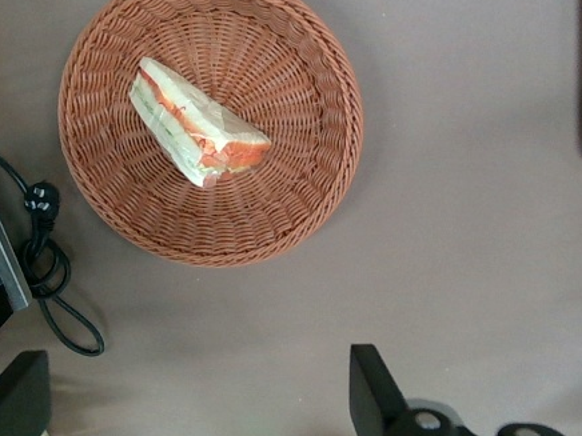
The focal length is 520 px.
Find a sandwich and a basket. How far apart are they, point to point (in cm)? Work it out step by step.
Sandwich: pixel (196, 122), depth ≈ 44.5 cm
Basket: pixel (297, 42), depth ≈ 49.8 cm
Gap in the image plane ≈ 12.0 cm
Depth gap = 49.8 − 44.5 = 5.3 cm
Distance = √(gap in the image plane² + depth gap²) = √(12.0² + 5.3²) = 13.1 cm
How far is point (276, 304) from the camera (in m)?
0.616
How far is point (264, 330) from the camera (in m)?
0.627
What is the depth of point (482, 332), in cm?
62.3
